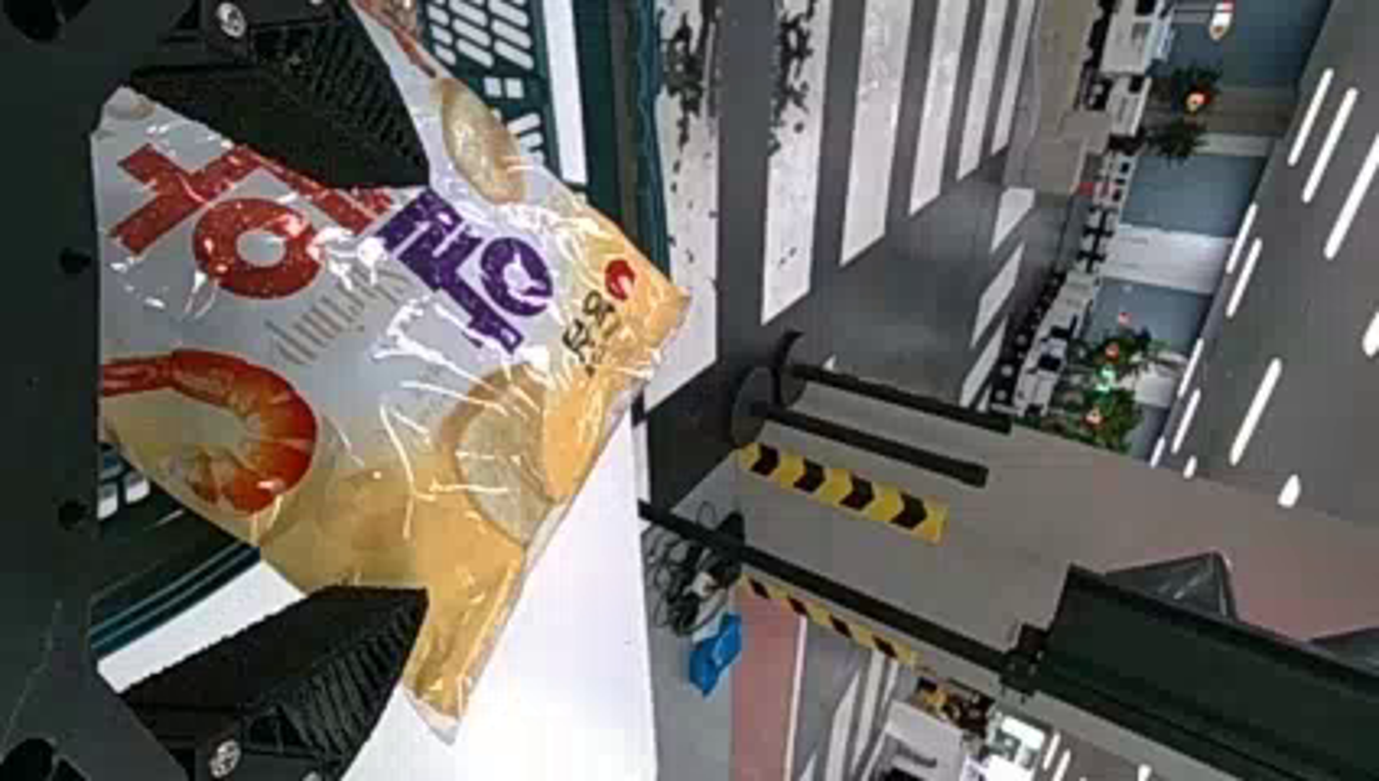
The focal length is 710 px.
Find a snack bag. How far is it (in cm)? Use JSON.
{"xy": [382, 349], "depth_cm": 19.0}
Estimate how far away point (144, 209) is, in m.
0.167
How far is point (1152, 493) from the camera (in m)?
2.519
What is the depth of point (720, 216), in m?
2.169
